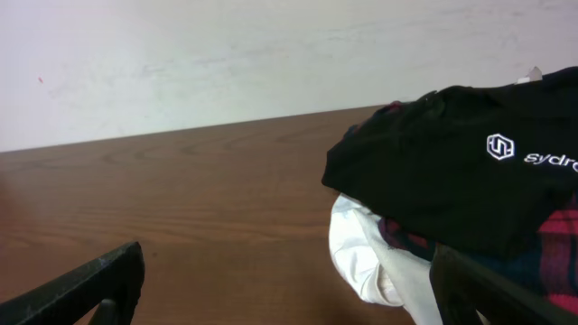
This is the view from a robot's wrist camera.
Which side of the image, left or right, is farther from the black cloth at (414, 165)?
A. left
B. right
A
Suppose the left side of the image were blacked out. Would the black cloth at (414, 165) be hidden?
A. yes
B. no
B
